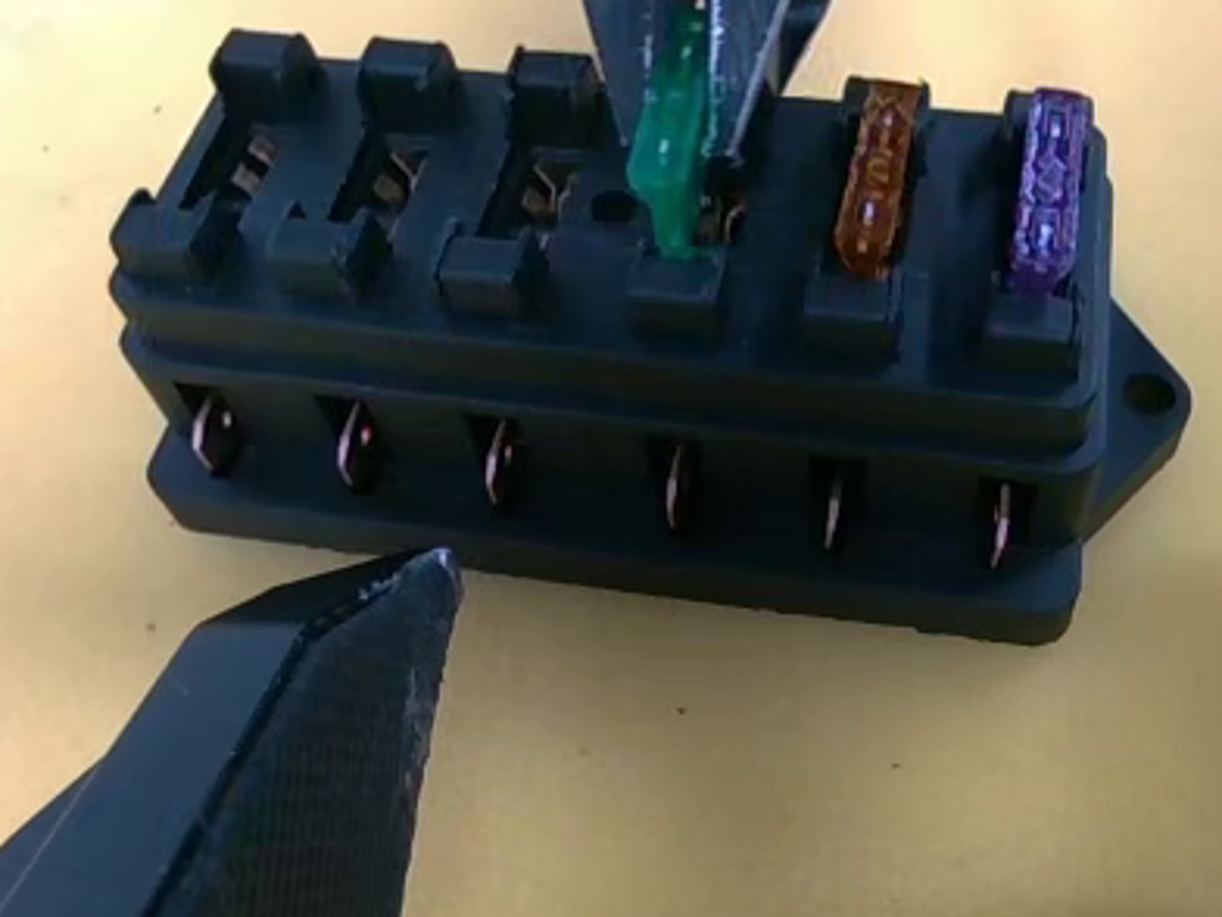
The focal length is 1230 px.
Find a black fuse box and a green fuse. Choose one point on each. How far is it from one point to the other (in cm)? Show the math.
Black fuse box: at (413, 332), depth ≈ 10.5 cm
Green fuse: at (674, 98), depth ≈ 9.8 cm
Gap across the image ≈ 2.9 cm
Depth gap = 10.5 − 9.8 = 0.7 cm
Distance = √(gap across the image² + depth gap²) = √(2.9² + 0.7²) = 3.0 cm
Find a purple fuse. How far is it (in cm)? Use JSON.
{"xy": [1055, 129], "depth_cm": 10.5}
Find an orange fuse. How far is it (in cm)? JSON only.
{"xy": [874, 191], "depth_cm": 10.1}
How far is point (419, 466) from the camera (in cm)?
12.0
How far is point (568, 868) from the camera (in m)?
0.108
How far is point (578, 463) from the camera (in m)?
0.115
